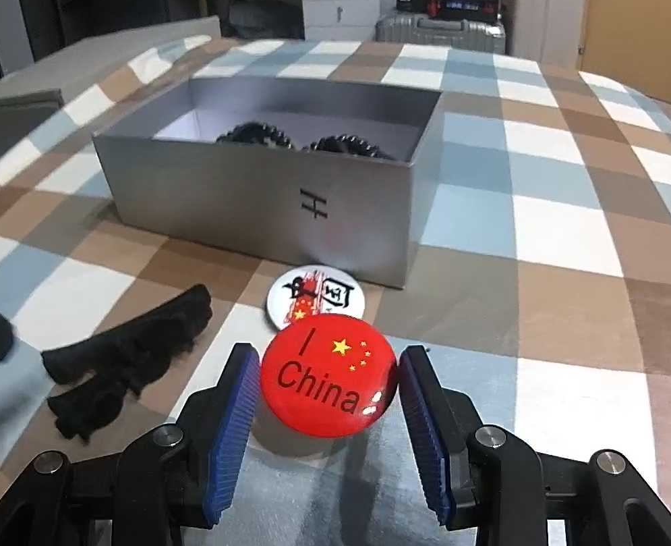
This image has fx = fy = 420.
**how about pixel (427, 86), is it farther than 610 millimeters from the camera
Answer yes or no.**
no

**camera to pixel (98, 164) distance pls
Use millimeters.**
313 millimeters

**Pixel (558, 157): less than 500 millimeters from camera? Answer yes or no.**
yes

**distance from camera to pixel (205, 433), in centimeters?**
8.0 centimeters

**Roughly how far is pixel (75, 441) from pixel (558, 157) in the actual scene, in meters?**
0.349 meters

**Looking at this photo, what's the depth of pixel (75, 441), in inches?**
5.3 inches

